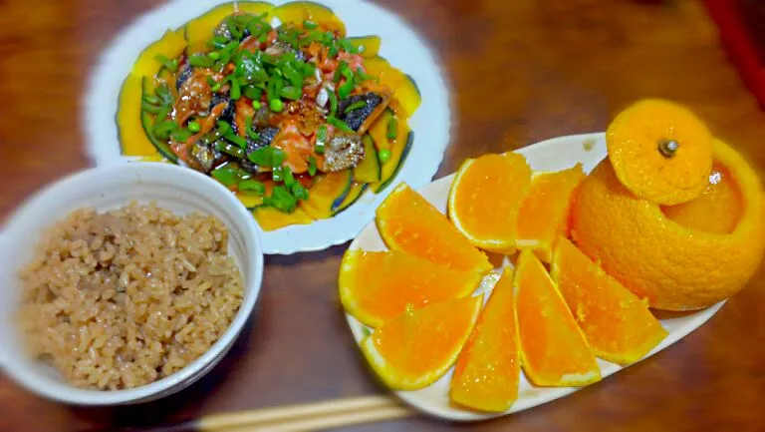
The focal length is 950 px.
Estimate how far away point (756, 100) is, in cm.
57.5
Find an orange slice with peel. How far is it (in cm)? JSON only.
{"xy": [490, 355], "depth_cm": 43.1}
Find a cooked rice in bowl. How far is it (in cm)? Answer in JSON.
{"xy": [128, 294], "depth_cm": 42.3}
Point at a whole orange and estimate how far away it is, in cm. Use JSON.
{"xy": [669, 241], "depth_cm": 42.0}
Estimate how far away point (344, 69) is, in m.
0.53
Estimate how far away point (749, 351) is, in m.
0.49
